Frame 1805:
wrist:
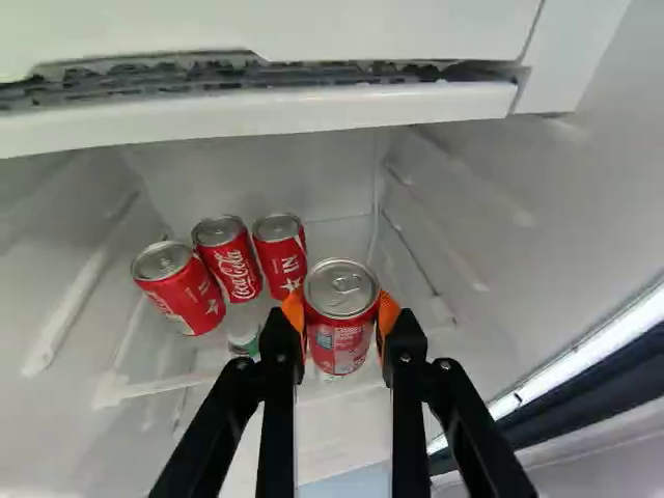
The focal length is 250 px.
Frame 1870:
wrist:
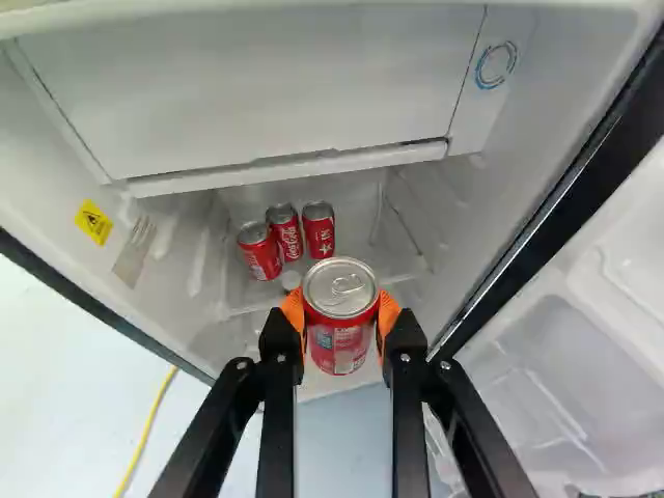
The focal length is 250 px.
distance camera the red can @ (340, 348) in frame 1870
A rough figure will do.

roughly 6 inches

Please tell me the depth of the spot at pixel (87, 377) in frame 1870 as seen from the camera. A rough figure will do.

roughly 28 inches

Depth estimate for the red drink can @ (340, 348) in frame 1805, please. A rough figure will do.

roughly 6 inches

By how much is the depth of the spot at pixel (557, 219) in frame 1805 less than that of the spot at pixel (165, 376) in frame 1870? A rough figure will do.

22 inches

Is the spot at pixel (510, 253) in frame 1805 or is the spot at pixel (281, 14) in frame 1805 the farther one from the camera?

the spot at pixel (510, 253) in frame 1805

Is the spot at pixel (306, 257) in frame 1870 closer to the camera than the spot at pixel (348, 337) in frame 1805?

no

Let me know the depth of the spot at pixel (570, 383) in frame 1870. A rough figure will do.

roughly 8 inches

